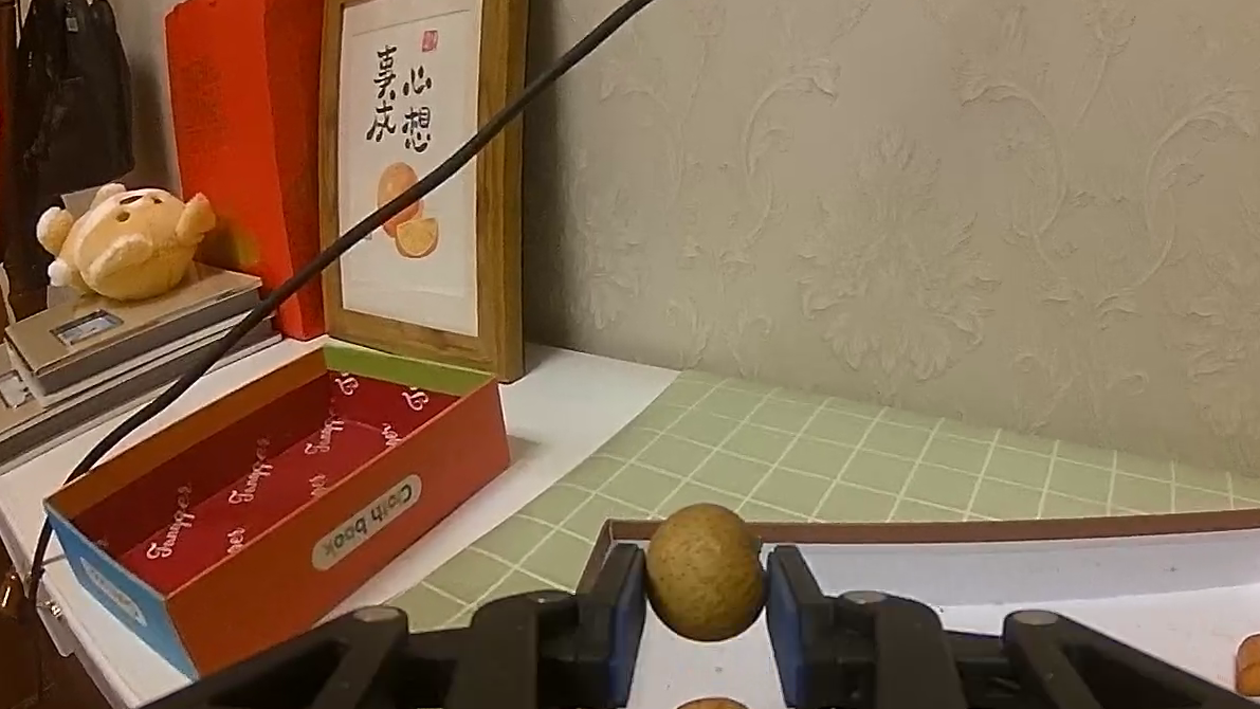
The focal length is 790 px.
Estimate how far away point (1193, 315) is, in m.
0.41
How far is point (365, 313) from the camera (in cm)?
66.2
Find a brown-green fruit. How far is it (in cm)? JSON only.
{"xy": [701, 558], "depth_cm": 14.0}
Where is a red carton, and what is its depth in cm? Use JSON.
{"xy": [160, 525], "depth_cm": 39.4}
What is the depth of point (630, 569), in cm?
13.5
